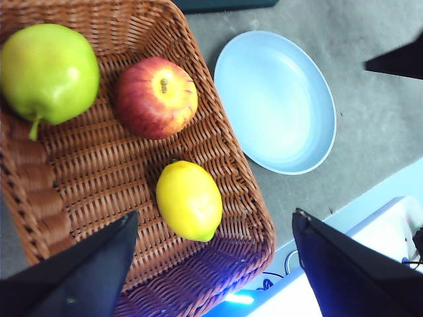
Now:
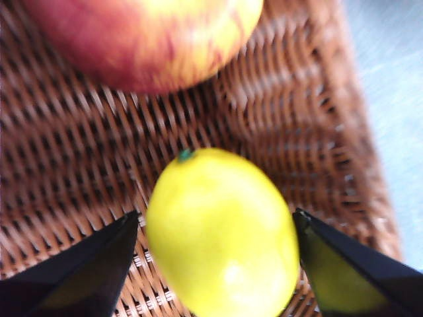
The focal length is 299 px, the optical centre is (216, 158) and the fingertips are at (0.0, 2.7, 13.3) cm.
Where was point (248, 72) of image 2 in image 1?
[192, 134]
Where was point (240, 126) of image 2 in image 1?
[190, 157]
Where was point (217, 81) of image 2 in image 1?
[178, 139]
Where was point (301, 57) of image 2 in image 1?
[212, 124]
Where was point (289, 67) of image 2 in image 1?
[208, 129]
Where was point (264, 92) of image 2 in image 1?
[199, 141]
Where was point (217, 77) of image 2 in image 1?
[177, 137]
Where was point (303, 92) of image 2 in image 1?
[215, 137]
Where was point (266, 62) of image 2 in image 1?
[199, 128]
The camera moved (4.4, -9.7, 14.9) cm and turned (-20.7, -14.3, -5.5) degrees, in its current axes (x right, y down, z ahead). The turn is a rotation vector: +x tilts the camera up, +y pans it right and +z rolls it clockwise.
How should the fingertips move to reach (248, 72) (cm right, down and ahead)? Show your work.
In image 1: (192, 134)
Lens distortion: small
Without the rotation = (192, 134) rotated by (20.7, 14.3, 5.5) degrees = (278, 16)
Parallax in y = 16 − 72 = -56 px
Pixels from centre = 16 − 158 = -142 px
Depth = (focal length × move down − pixels from centre × move ahead) / parallax = (299 × (-9.7) − (-142) × 14.9) / (-56) = (-2900.3 − (-2115.8)) / (-56) = -784.5 / (-56) = 14.0 cm
Right of the camera = (x − centre x) × depth / focal length = (248 − 216) × 14.0 / 299 = 1.5 cm
Down from the camera = (y − centre y) × depth / focal length = (72 − 158) × 14.0 / 299 = -4.0 cm
From the fingertips = (right, down, depth) − fingertips = (1.5, -4.0, 14.0) − (0.0, 2.7, 13.3) = (1.5, -6.7, 0.7) cm
Would closing now pinch that exact spot? no
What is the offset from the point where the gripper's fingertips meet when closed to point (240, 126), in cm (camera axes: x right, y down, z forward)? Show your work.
In image 1: (190, 157)
Lens distortion: small
Without the rotation = (190, 157) rotated by (20.7, 14.3, 5.5) degrees = (273, 44)
Parallax in y = 44 − 126 = -82 px
Pixels from centre = 44 − 158 = -114 px
Depth = (focal length × move down − pixels from centre × move ahead) / parallax = (299 × (-9.7) − (-114) × 14.9) / (-82) = (-2900.3 − (-1698.6)) / (-82) = -1201.7 / (-82) = 14.7 cm
Right of the camera = (x − centre x) × depth / focal length = (240 − 216) × 14.7 / 299 = 1.2 cm
Down from the camera = (y − centre y) × depth / focal length = (126 − 158) × 14.7 / 299 = -1.6 cm
From the fingertips = (right, down, depth) − fingertips = (1.2, -1.6, 14.7) − (0.0, 2.7, 13.3) = (1.2, -4.3, 1.4) cm
Would closing now pinch that exact spot? no
